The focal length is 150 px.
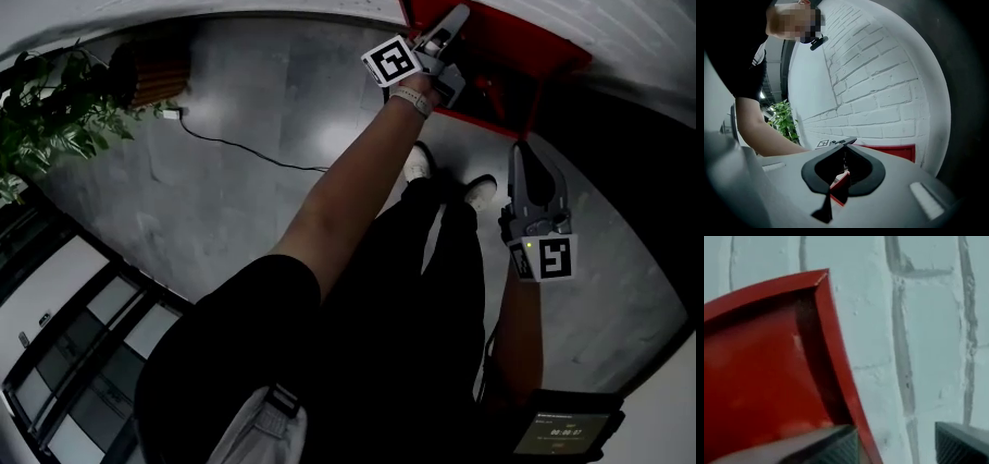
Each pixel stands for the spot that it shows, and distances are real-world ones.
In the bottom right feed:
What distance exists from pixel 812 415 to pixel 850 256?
122 mm

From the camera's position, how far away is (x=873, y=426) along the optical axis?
12.1 centimetres

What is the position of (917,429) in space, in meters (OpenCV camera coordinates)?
(0.066, 0.079, 0.120)

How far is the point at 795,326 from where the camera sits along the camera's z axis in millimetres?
101

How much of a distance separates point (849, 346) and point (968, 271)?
0.399 feet

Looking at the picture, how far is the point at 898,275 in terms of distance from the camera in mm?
96

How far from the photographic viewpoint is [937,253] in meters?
0.089

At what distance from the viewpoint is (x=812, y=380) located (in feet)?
0.374

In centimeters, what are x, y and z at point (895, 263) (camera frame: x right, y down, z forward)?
(3.3, -6.4, 9.4)

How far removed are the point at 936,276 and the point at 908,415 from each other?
124mm

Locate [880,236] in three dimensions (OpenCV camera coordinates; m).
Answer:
(0.020, -0.084, 0.091)

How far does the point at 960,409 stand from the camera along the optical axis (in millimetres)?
113

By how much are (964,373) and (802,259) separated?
0.545 feet

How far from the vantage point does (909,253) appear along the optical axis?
0.301ft

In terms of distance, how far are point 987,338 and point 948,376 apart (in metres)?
0.057

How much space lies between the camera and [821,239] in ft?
0.313

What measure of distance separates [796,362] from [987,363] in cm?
17.7

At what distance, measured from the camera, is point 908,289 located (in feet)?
0.319
